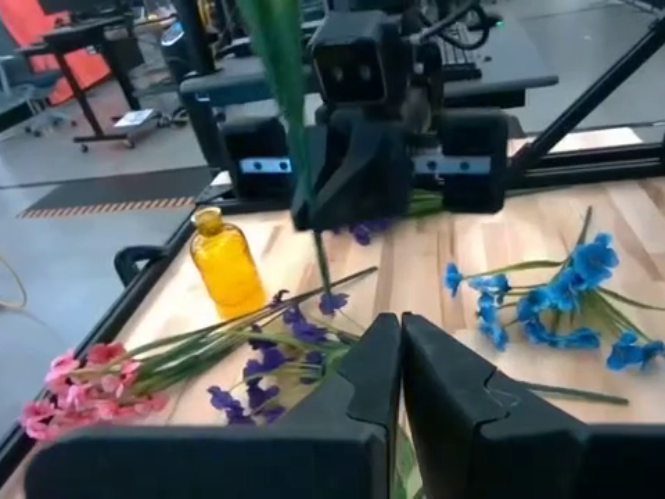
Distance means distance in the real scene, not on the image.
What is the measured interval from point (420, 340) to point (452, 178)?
19.8cm

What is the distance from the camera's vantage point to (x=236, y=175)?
1.059ft

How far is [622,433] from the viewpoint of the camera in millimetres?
33

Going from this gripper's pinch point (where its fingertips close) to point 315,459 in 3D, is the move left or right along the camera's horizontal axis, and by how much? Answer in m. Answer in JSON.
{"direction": "left", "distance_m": 0.018}

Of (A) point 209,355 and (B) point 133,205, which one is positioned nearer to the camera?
(A) point 209,355

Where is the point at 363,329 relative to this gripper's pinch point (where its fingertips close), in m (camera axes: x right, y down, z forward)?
(0.017, 0.066, 0.374)

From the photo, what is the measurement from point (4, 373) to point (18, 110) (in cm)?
419.2

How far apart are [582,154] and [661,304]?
12.16 inches

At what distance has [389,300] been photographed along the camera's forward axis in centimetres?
51.2

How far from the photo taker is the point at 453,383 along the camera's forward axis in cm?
6.8

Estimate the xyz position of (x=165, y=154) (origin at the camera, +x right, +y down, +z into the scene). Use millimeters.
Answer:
(-1320, -753, 3653)

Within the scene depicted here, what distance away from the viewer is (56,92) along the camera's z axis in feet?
16.699

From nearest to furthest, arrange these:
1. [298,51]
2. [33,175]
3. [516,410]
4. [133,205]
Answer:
[516,410]
[298,51]
[133,205]
[33,175]

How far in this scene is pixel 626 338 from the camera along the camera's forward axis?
35.8 cm

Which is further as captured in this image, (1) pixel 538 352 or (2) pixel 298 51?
(1) pixel 538 352

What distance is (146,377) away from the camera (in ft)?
1.523

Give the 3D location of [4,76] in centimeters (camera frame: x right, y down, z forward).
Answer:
(-331.9, -175.1, 474.8)

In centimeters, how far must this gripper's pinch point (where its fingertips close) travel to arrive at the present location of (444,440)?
4.1

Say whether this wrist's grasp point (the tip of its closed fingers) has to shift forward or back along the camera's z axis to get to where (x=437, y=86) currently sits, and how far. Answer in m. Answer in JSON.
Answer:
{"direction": "forward", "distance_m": 0.264}

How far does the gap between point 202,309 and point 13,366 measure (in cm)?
186.9

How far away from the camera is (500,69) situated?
911mm

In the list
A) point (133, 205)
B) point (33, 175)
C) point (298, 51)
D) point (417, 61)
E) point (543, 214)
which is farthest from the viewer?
point (33, 175)

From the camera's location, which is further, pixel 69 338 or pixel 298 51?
pixel 69 338

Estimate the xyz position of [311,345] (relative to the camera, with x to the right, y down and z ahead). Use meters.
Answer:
(-0.020, 0.093, 0.436)

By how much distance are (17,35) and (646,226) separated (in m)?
5.933

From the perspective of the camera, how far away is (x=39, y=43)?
372.7 cm

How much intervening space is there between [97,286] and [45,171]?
7.100 ft
